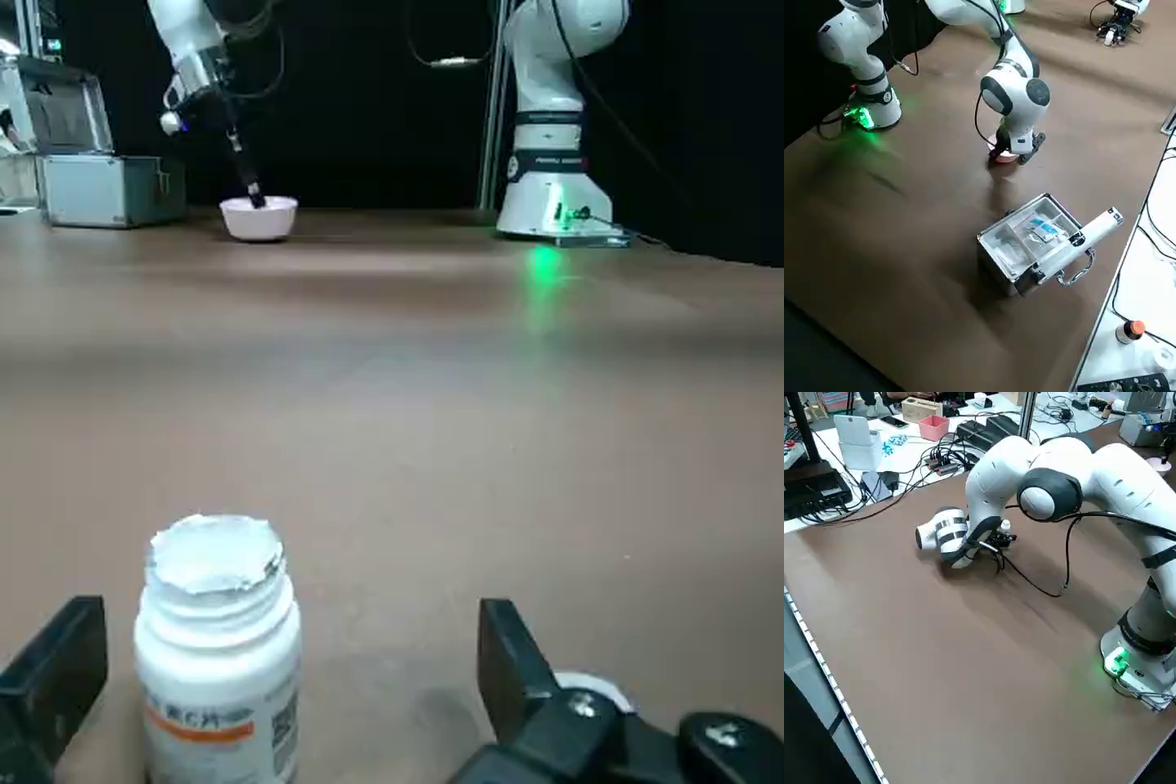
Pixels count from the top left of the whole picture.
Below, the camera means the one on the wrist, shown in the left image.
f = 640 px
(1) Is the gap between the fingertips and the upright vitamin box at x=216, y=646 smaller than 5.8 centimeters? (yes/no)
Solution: yes
